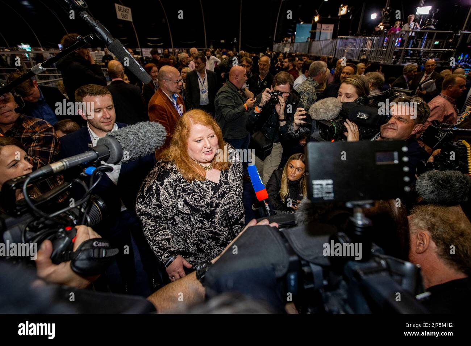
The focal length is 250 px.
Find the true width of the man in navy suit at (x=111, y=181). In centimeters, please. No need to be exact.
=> 47
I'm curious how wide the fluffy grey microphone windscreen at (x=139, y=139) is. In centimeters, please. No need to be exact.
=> 12
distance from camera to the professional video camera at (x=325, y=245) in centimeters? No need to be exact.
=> 62
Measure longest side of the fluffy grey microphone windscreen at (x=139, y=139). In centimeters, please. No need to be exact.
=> 25
